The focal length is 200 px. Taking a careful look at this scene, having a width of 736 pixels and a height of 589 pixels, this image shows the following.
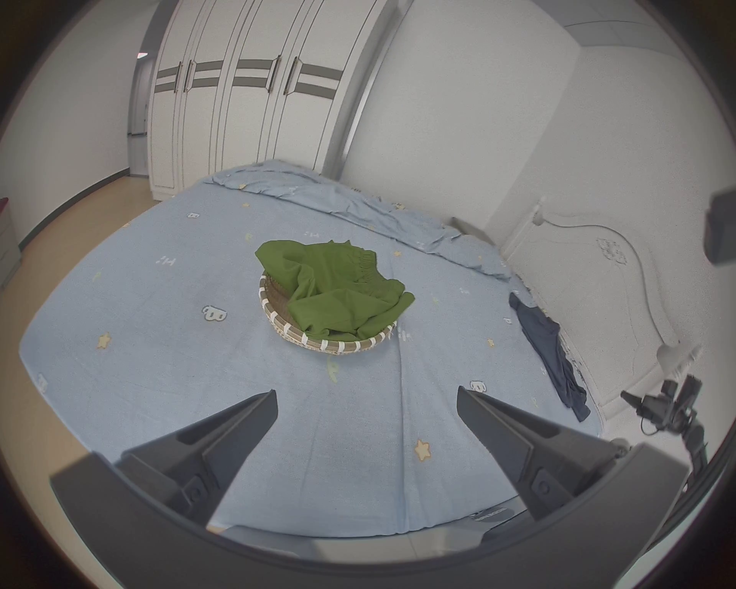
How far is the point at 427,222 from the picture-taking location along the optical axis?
1002 mm

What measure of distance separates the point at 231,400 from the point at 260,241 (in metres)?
0.44

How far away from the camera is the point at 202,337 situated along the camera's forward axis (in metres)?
0.28

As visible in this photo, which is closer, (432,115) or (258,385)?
(258,385)

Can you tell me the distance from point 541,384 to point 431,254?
687 mm

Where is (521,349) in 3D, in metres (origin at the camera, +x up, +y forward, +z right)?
(-0.201, 0.603, 0.564)

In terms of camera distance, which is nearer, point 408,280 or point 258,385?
point 258,385

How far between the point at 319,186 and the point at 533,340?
1.14 meters

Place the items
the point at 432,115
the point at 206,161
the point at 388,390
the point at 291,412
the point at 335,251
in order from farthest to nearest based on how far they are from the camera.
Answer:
the point at 432,115 → the point at 206,161 → the point at 335,251 → the point at 388,390 → the point at 291,412

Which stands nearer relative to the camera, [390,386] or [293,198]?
[390,386]

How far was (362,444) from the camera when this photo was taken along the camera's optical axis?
261 millimetres

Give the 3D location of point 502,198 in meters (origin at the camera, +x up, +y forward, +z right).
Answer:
(0.964, 1.631, 1.344)

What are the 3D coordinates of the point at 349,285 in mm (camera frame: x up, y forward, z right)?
(21, 427, -39)

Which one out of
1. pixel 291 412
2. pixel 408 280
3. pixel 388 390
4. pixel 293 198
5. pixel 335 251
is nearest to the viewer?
pixel 291 412

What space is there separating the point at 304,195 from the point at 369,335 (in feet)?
2.30

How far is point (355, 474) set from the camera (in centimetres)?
22.4

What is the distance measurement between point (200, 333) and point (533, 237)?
182.4 cm

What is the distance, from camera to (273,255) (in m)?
0.32

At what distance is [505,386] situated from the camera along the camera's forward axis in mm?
449

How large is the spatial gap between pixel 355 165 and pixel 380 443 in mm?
1850

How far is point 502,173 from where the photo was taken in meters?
1.47

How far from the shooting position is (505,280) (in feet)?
3.36

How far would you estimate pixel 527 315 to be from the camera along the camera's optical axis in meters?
0.79
